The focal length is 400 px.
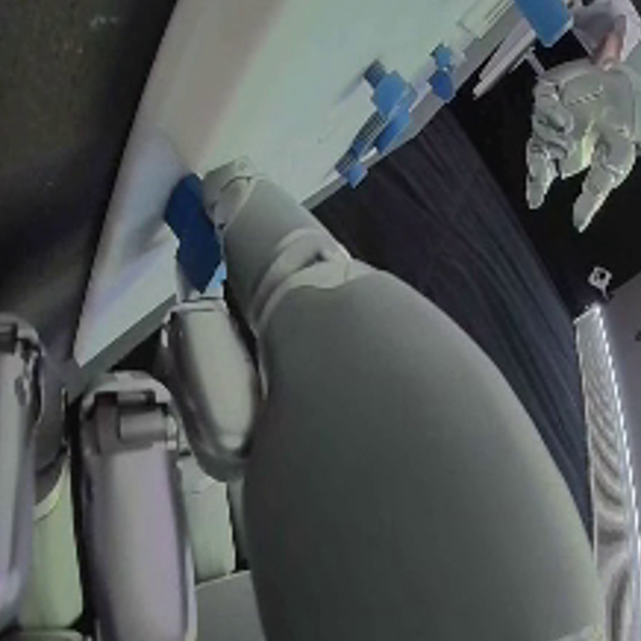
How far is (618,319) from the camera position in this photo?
2457 millimetres

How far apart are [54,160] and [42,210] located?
0.043ft

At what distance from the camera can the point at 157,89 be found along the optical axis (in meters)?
0.077

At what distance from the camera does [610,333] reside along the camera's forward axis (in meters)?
2.446

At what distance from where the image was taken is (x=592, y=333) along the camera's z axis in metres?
2.588

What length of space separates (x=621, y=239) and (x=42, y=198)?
11.359 feet

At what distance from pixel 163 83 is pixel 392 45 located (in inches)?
3.63

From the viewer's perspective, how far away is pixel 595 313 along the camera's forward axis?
8.755ft

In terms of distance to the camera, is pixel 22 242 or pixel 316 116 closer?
pixel 22 242

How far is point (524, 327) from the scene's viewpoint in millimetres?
1876

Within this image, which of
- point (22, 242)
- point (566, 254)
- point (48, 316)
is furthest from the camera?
point (566, 254)

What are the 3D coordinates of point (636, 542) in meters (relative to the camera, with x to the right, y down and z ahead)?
(1.385, 0.753, 1.302)

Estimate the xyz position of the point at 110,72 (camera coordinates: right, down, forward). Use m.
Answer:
(-0.042, -0.041, 0.067)

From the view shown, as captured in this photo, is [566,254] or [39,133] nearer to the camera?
[39,133]

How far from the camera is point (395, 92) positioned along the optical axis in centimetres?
12.7

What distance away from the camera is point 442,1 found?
5.22 inches

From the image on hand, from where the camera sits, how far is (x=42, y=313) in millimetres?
109

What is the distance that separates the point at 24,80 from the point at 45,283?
0.063 metres

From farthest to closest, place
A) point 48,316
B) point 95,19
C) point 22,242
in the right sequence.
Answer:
point 48,316 > point 22,242 > point 95,19

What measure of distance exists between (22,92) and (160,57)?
3.1cm

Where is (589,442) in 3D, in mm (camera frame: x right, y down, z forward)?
(1563, 551, 1953)

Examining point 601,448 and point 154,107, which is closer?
point 154,107

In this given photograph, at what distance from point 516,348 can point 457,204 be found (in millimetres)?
652
